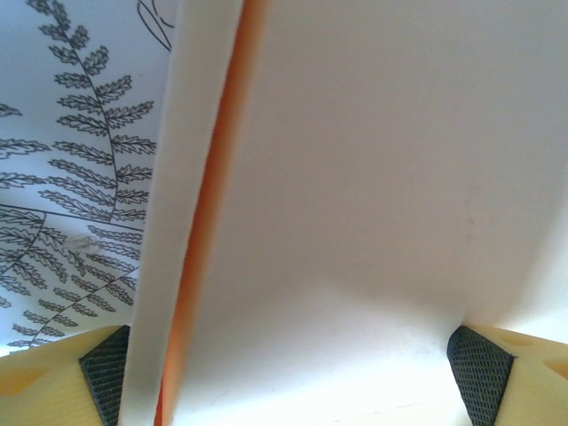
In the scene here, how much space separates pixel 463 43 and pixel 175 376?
0.111 m

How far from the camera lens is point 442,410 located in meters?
0.129

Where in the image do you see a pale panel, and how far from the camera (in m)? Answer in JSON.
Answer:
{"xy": [382, 177], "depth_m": 0.086}

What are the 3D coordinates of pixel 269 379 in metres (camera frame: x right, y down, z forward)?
(-0.005, 0.049, 0.102)

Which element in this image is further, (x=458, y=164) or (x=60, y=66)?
(x=458, y=164)

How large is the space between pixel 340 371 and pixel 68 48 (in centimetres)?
10.9

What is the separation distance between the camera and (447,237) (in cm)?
9.7

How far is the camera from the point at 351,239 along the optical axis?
9.1cm

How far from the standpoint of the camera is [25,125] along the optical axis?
6.8 centimetres

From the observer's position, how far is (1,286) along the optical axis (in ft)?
0.272

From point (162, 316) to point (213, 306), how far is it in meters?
0.013

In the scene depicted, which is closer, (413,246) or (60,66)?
(60,66)

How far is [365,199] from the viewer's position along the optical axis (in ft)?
0.287

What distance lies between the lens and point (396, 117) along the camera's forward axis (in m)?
0.082

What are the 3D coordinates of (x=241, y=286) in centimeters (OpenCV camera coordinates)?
(-1.2, 1.9, 8.9)

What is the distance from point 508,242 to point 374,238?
0.046 meters

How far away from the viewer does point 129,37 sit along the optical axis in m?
0.066
